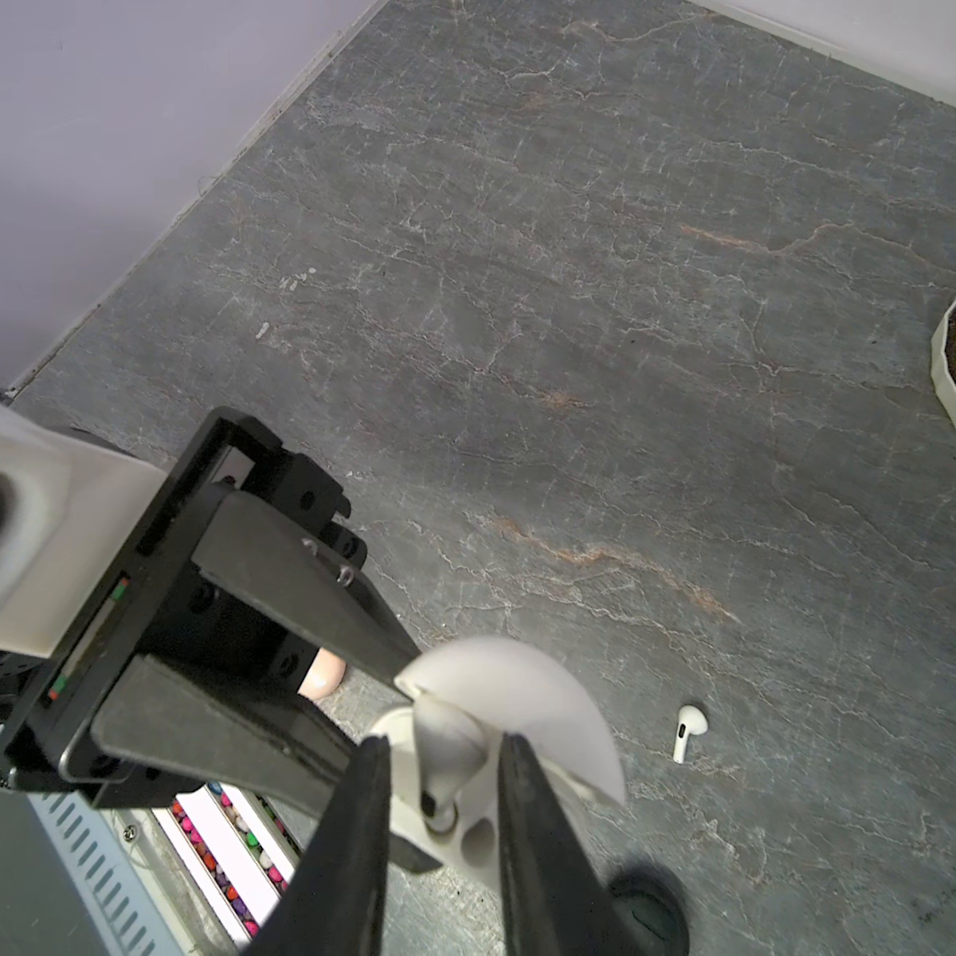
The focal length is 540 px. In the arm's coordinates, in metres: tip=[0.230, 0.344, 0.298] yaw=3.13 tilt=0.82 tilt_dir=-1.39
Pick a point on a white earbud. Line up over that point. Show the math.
White earbud: pixel (446, 731)
Going straight down, the gripper lands at: (443, 767)
Offset right in the picture ≈ 0.001 m
Offset up in the picture ≈ 0.005 m
Picture right, in the arm's axes = (cos(yaw), sin(yaw)) = (cos(3.13), sin(3.13)) = (-1.000, 0.012)
Picture up, in the arm's axes = (-sin(yaw), cos(yaw)) = (-0.012, -1.000)
Move = offset right × picture right + offset up × picture up = 0.001 × (-1.000, 0.012) + 0.005 × (-0.012, -1.000) = (-0.001, -0.005) m
Goal = tip + move = (0.230, 0.344) + (-0.001, -0.005) = (0.229, 0.339) m
Distance to move = √((-0.001)² + (-0.005)²) = 0.005 m
Lined up before the move (within 0.02 m)? 0.005 < 0.02, so yes
